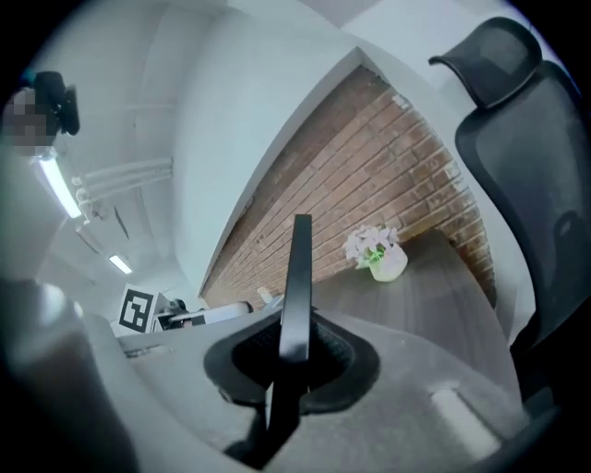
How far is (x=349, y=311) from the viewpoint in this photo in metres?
0.381

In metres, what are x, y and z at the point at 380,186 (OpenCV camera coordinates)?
(0.336, -0.195, 0.488)

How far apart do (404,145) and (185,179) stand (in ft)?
6.006

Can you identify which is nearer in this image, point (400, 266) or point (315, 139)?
point (400, 266)

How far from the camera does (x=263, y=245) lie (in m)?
1.013

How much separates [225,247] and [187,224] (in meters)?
0.756

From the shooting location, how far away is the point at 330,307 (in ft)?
1.563

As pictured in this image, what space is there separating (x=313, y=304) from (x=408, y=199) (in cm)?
58.5

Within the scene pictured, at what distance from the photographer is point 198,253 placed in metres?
1.682

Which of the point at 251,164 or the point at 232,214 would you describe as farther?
the point at 232,214

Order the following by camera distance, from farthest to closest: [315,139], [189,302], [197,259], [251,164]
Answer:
[189,302] → [197,259] → [251,164] → [315,139]

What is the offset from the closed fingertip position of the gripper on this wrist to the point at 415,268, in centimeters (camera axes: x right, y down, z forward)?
(35.9, 4.5, 22.8)

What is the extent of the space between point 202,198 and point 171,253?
3.935 meters

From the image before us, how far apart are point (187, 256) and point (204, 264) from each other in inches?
37.41

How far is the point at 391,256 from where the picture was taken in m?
0.363

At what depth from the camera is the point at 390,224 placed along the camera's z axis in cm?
51.3

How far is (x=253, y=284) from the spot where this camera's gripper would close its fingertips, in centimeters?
135.2

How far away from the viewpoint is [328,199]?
24.88 inches

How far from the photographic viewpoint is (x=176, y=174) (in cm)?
135.1

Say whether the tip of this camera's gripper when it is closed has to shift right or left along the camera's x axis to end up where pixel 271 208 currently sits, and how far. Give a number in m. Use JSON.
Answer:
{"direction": "left", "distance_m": 0.150}

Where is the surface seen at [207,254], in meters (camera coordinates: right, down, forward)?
(-1.026, 0.222, 1.445)

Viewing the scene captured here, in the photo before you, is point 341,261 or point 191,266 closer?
point 341,261

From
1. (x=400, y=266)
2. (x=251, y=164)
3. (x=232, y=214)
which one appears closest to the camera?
(x=400, y=266)

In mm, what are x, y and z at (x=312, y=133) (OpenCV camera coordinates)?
(75, -468, 556)

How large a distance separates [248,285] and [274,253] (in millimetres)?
680

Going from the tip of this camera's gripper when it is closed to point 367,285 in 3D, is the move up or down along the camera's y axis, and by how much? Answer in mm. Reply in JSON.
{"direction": "down", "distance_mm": 121}

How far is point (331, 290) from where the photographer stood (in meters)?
0.591
